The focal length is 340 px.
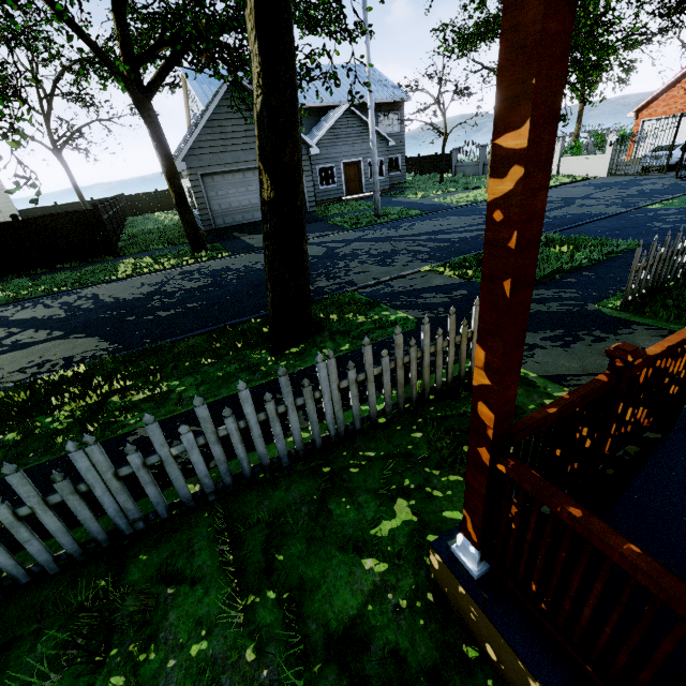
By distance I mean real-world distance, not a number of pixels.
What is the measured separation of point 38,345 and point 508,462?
9558 mm

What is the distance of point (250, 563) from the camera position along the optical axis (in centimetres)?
264

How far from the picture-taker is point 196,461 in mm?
3021

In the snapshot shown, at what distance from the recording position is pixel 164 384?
210 inches

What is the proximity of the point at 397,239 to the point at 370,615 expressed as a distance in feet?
39.1

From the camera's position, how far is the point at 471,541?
1.97 m

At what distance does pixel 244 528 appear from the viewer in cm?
292

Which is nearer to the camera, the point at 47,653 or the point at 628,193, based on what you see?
the point at 47,653

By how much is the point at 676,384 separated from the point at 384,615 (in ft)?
8.87

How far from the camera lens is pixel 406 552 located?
2498 millimetres

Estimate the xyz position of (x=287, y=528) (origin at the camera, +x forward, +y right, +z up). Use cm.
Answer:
(287, -46, -155)

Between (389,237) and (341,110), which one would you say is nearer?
(389,237)

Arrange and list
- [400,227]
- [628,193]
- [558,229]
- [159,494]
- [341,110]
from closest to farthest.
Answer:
[159,494], [558,229], [400,227], [628,193], [341,110]

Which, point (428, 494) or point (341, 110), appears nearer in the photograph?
point (428, 494)

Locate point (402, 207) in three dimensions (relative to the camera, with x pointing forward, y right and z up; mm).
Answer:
(18797, 3260, 7431)

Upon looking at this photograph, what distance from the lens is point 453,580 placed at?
2055mm

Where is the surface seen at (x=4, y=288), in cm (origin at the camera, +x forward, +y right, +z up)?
(1214, -1197, 192)

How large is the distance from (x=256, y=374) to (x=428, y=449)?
2861mm

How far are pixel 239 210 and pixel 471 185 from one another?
15655 mm

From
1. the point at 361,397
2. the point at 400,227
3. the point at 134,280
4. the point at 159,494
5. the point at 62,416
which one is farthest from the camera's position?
the point at 400,227

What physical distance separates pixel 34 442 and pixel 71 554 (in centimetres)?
240

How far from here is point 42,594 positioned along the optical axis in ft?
8.70

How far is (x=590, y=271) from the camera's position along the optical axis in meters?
7.32
